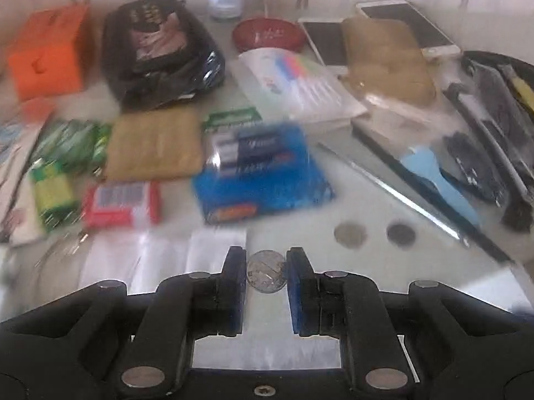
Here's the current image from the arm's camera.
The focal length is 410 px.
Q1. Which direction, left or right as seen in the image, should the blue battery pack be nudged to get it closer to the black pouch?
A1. left

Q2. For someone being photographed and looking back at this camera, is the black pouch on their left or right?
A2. right

